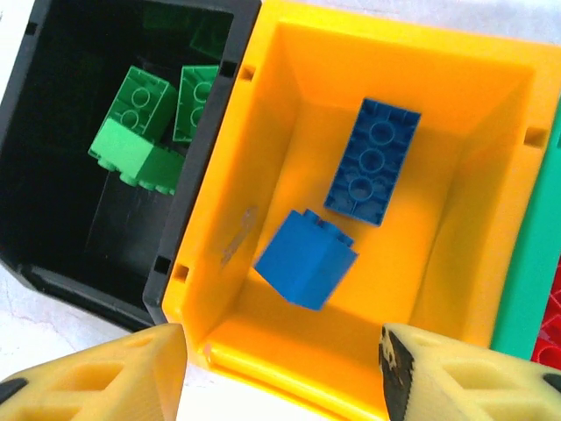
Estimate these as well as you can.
1. Which way, left or right, should the robot turn its wrist to bring the flat blue brick near (372, 161) to the middle of the picture?
[A] left [B] right
B
2. Turning the photo 90 degrees so its left edge becomes the bottom, would the flat blue brick near (372, 161) be above or below the gripper?
[A] above [B] below
A
